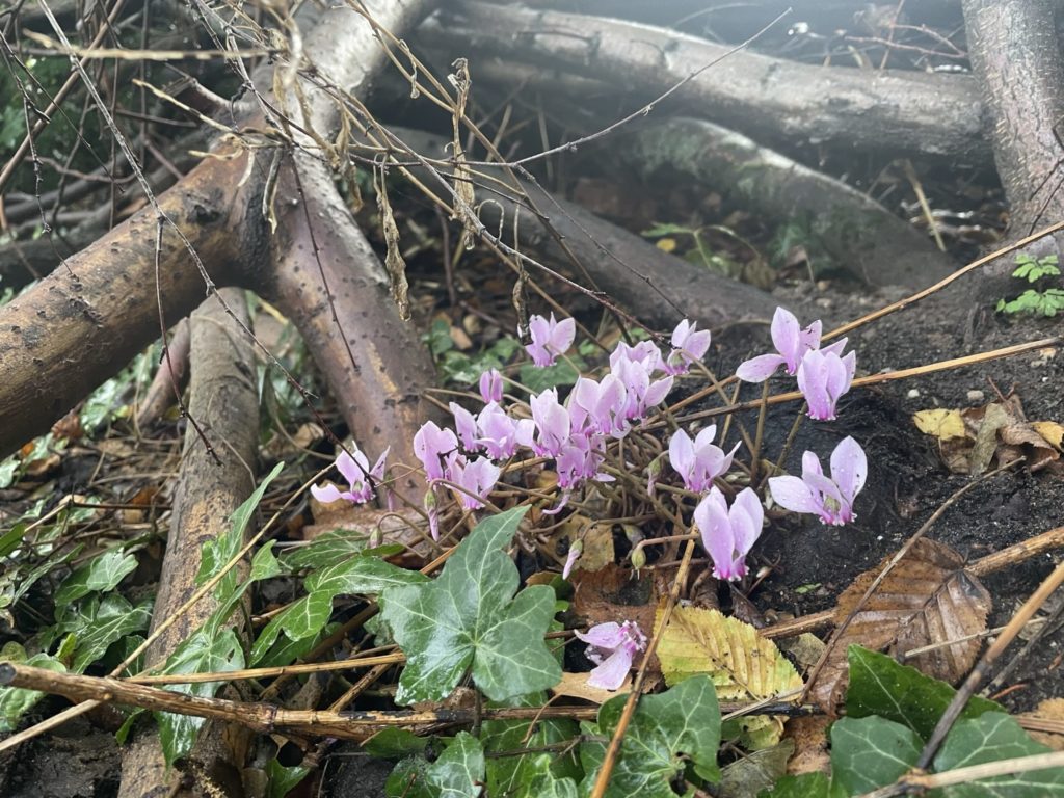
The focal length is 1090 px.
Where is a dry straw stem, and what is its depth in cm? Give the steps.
Location: (892, 567)
Endpoints: (802, 699), (1021, 458)
Size in pixels = √((1021 - 802)² + (699 - 458)²) = 326 px
True size ≈ 13.6 cm
Depth = focal length · true size / size in pixels = 1090 · 13.6 / 326 = 45.5 cm
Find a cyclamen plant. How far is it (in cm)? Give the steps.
Location: (614, 423)
Endpoints: (316, 486), (852, 440)
Size in pixels = √((852 - 316)² + (486 - 440)²) = 538 px
True size ≈ 24.2 cm
Depth = focal length · true size / size in pixels = 1090 · 24.2 / 538 = 49.0 cm
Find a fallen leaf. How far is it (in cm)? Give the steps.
Location: (910, 617)
Endpoints: (809, 690), (976, 579)
Size in pixels = √((976 - 809)² + (690 - 579)²) = 201 px
True size ≈ 8.4 cm
Depth = focal length · true size / size in pixels = 1090 · 8.4 / 201 = 45.6 cm
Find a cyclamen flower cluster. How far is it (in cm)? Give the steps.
Location: (552, 417)
Endpoints: (427, 475), (708, 343)
Size in pixels = √((708 - 427)² + (475 - 343)²) = 310 px
True size ≈ 14.5 cm
Depth = focal length · true size / size in pixels = 1090 · 14.5 / 310 = 51.0 cm
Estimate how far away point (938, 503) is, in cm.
51.4
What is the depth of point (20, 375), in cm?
57.6
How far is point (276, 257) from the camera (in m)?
0.722
